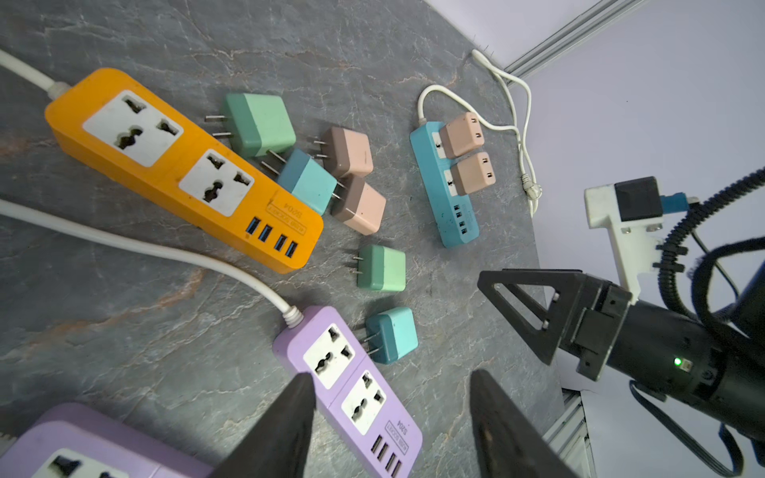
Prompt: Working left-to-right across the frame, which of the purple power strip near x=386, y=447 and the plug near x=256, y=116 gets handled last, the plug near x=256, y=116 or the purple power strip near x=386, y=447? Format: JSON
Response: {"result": "the purple power strip"}

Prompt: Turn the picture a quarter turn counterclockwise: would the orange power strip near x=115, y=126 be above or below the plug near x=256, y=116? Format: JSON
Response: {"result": "below"}

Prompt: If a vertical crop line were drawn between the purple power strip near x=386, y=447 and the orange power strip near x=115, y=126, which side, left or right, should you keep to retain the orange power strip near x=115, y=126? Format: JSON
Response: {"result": "left"}

